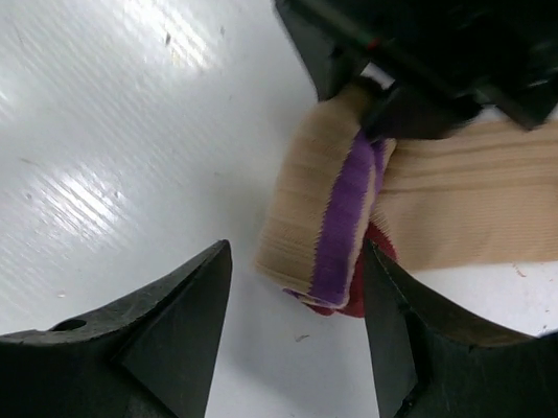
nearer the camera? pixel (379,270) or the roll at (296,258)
Pixel (379,270)
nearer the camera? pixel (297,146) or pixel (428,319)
Pixel (428,319)
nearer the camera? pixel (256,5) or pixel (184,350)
Pixel (184,350)
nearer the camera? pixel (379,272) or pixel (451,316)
Pixel (451,316)
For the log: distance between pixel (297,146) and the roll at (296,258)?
4.3 cm
